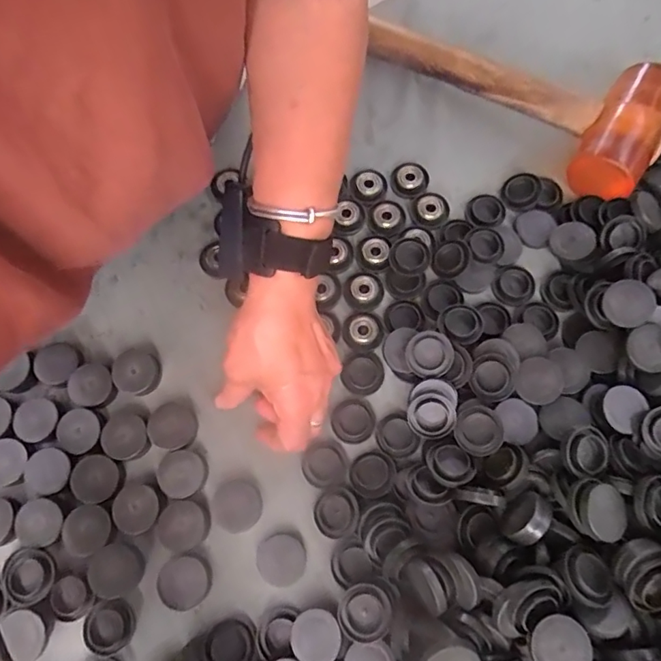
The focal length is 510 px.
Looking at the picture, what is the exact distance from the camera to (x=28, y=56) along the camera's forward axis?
19.4 cm

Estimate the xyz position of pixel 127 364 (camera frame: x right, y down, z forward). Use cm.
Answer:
(-15.3, 2.5, 38.6)

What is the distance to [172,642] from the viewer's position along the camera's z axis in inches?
13.49

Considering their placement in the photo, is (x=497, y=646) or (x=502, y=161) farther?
(x=502, y=161)

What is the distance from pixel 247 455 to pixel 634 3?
1.891 feet

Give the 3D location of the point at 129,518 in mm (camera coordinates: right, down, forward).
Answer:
(-139, 130, 353)

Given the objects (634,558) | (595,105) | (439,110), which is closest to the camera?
(634,558)

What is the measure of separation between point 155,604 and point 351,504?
0.151 metres

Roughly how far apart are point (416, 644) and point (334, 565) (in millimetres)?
70

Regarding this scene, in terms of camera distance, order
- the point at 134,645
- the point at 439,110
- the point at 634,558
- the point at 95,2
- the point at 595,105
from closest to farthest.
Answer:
the point at 95,2, the point at 634,558, the point at 134,645, the point at 595,105, the point at 439,110

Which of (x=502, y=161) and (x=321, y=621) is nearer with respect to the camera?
(x=321, y=621)

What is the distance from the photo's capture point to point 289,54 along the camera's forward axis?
272 mm

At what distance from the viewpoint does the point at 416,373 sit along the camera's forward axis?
0.373 meters

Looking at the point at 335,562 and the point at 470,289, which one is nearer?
the point at 335,562

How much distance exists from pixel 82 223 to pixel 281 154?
0.372ft

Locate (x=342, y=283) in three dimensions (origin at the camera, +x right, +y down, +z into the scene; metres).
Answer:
(0.010, -0.039, 0.419)

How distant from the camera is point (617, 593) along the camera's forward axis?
30.4cm

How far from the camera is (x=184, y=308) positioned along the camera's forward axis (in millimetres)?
419

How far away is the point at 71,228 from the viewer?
246mm

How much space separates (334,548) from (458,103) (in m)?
0.393

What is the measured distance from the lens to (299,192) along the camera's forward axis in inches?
11.75

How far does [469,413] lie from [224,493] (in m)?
0.183

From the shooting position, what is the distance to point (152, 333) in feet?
1.353
